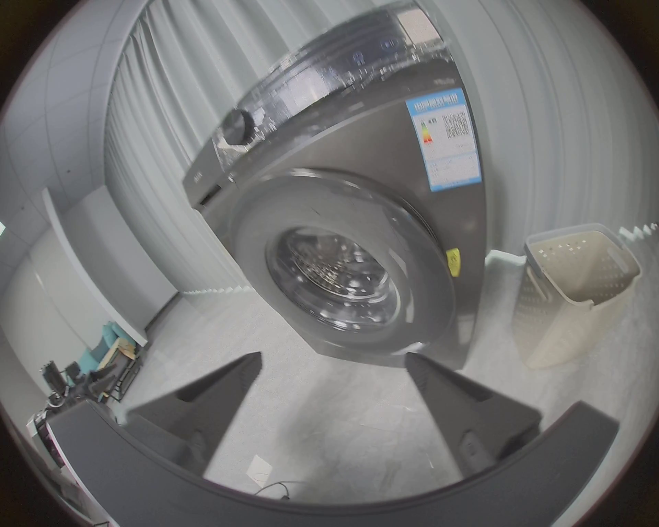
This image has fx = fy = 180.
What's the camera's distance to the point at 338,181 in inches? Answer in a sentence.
It's roughly 9.4 inches from the lens.
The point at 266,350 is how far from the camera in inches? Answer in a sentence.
The depth is 36.6 inches.
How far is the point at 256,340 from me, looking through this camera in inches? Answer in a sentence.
Its depth is about 40.8 inches.
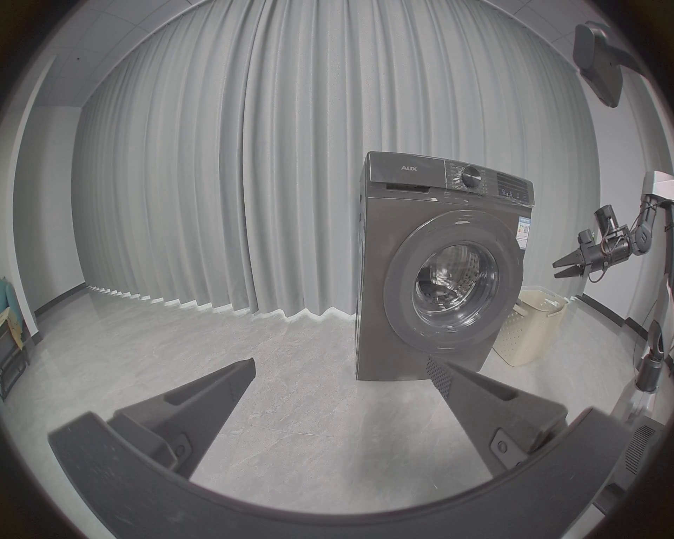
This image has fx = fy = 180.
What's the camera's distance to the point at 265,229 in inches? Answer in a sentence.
It's roughly 40.8 inches from the lens.
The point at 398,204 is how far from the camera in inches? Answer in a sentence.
The depth is 18.0 inches.
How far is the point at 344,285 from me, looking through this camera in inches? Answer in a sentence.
Its depth is about 43.5 inches.
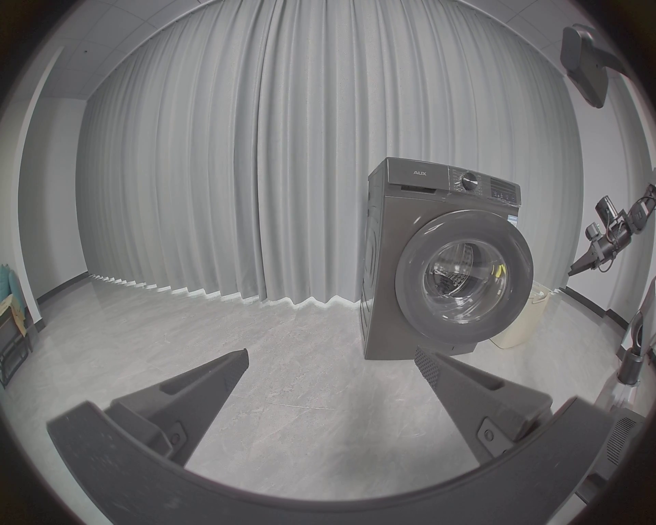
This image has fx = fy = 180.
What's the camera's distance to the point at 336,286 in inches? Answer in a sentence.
It's roughly 48.9 inches from the lens.
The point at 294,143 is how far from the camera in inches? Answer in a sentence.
The depth is 35.7 inches.
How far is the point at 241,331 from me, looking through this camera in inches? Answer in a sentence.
Its depth is about 36.8 inches.
